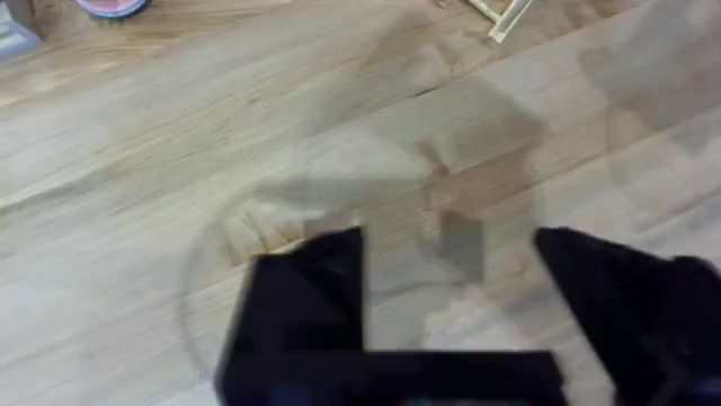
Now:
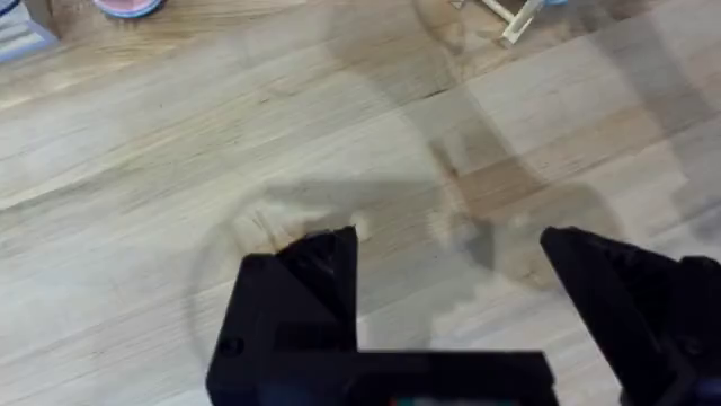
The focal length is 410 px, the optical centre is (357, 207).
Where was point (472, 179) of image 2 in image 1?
[462, 178]
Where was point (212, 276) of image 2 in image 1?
[203, 278]
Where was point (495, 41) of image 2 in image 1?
[481, 40]
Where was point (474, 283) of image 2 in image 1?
[466, 282]
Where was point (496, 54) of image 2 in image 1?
[483, 53]
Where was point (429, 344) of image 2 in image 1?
[424, 343]
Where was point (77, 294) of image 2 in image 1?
[65, 299]
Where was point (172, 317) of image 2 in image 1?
[163, 320]
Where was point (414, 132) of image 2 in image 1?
[403, 131]
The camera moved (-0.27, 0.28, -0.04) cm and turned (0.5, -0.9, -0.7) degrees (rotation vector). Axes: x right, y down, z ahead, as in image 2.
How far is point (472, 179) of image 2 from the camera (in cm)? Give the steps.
In image 1: (462, 178)
Lens distortion: small
With the camera's turn undone = (462, 178) rotated by (-0.5, 0.9, 0.7) degrees = (469, 183)
Disparity in y = 183 − 179 = 4 px, too small to triangulate
Depth ≈ 42.5 cm
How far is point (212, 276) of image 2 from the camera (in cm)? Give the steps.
In image 1: (203, 278)
Lens distortion: small
With the camera's turn undone = (203, 278) rotated by (-0.5, 0.9, 0.7) degrees = (209, 279)
Disparity in x = 209 − 212 = -3 px, too small to triangulate
Depth ≈ 40.4 cm
